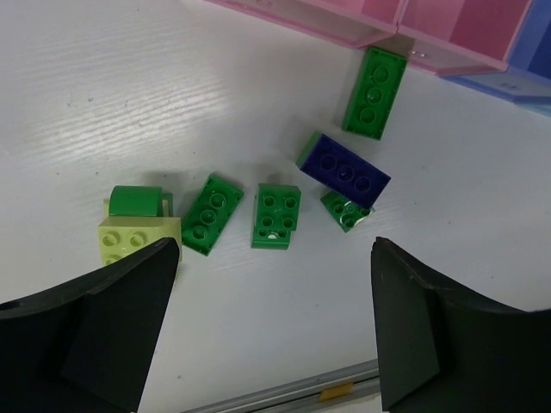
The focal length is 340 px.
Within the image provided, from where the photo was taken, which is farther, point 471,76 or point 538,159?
point 538,159

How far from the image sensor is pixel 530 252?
13.22 inches

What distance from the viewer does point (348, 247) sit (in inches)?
12.29

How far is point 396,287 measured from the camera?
0.11 metres

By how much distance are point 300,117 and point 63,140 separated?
0.604 feet

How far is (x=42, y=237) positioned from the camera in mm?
279

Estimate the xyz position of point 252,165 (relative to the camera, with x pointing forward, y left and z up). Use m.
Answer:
(0.279, 0.019, 0.036)

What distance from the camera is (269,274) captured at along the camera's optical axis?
1.025 ft

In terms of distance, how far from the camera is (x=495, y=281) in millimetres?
343

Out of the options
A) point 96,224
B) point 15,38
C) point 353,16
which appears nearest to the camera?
point 353,16

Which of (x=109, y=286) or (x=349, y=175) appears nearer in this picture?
(x=109, y=286)

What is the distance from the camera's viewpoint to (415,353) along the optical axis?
87mm

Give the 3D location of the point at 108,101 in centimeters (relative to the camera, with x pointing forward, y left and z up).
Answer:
(25.2, 12.6, 8.1)

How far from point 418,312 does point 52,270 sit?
307mm

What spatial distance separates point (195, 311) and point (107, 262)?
0.13 m

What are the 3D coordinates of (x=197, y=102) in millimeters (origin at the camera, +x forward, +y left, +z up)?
(259, 60, 82)

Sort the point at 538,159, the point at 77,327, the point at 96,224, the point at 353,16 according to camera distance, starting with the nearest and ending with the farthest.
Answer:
the point at 77,327 < the point at 353,16 < the point at 96,224 < the point at 538,159

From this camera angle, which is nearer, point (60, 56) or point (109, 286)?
point (109, 286)

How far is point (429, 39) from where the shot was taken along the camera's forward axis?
191mm

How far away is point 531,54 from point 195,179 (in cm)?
29.2

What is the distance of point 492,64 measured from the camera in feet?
0.66

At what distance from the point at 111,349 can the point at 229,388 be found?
300 mm

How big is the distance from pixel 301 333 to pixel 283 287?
0.186 feet
